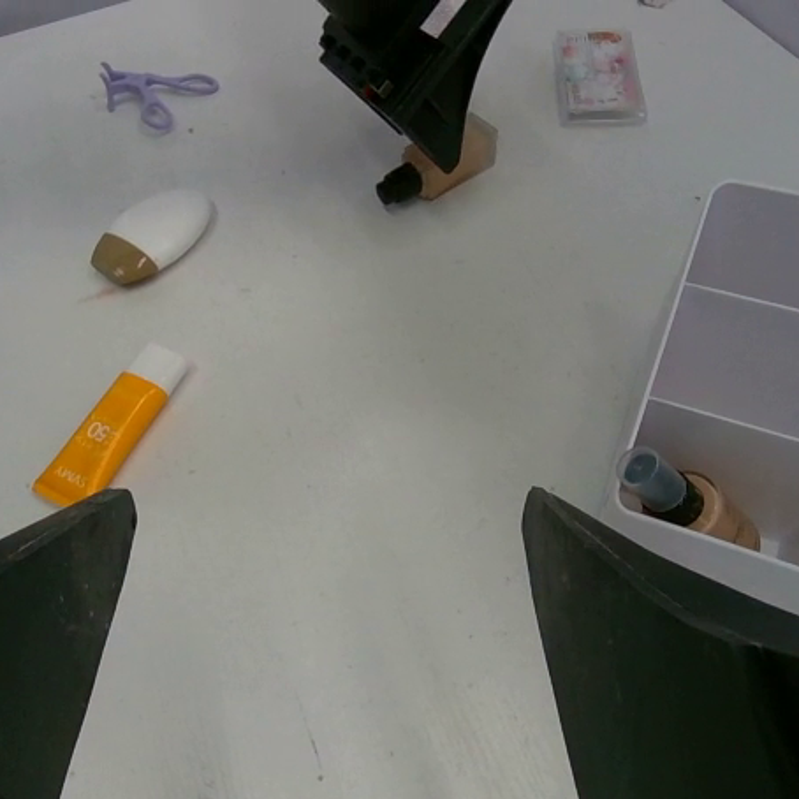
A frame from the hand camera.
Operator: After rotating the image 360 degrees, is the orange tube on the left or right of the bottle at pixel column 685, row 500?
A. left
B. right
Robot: A.
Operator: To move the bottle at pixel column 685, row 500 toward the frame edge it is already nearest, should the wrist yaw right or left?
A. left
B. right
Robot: A.
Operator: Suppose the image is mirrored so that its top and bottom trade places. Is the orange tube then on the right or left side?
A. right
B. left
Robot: B.
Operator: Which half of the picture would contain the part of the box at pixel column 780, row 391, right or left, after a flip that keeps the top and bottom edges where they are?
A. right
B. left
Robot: B.
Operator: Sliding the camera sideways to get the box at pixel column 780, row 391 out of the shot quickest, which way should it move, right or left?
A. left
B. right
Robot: A.
